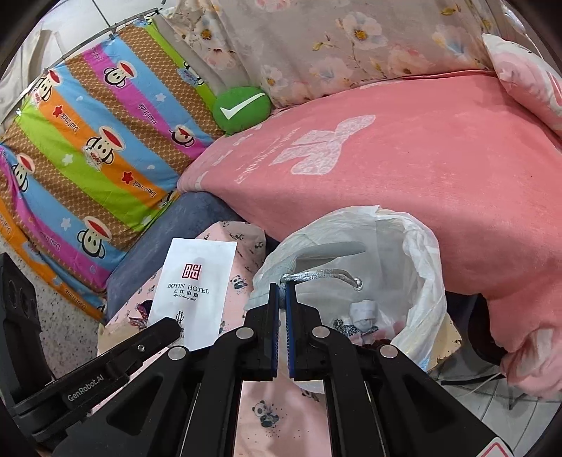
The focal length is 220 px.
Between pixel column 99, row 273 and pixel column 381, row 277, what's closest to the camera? pixel column 381, row 277
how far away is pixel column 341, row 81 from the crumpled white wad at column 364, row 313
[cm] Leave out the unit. 92.2
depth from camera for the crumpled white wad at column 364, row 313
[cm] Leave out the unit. 41.3
